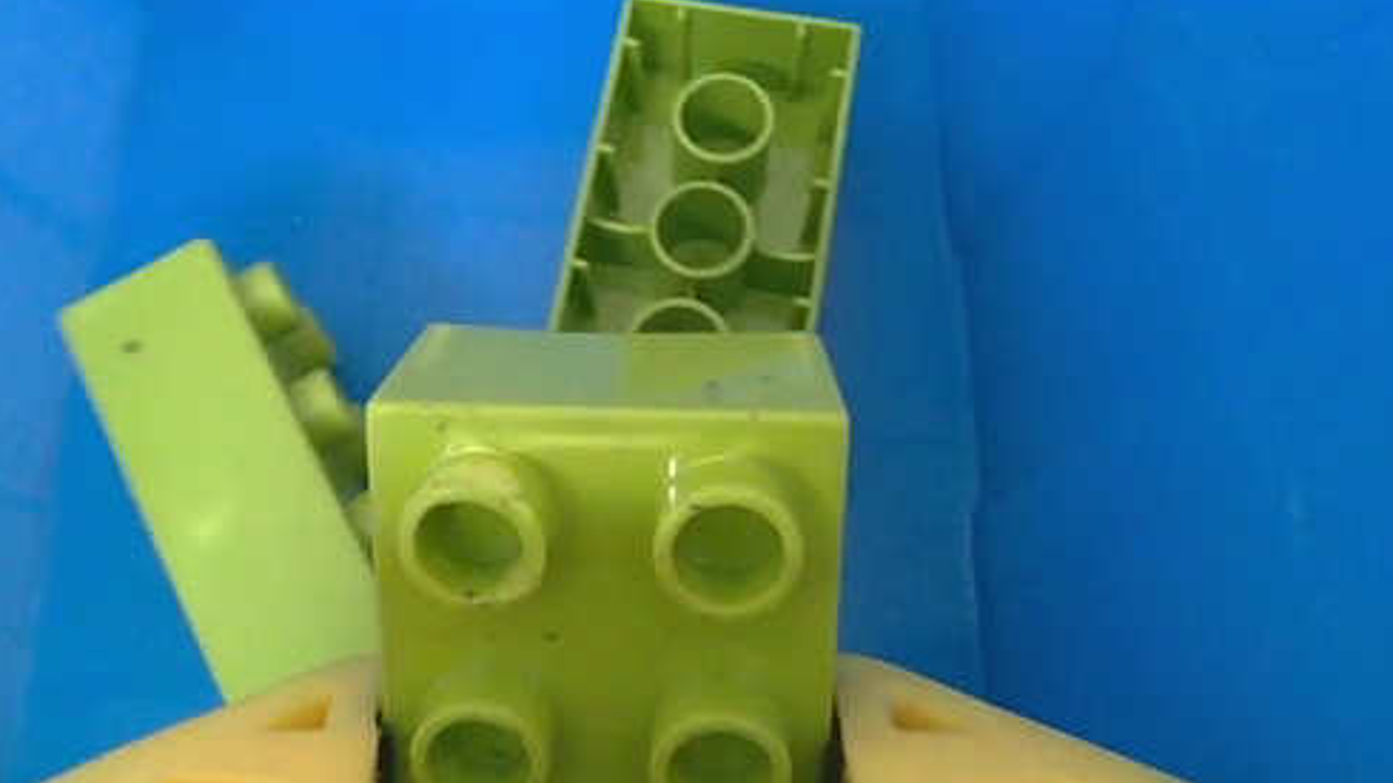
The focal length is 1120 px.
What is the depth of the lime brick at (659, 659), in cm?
7.4
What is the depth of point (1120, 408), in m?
0.105
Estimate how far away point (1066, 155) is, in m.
0.119
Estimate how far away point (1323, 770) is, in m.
0.072
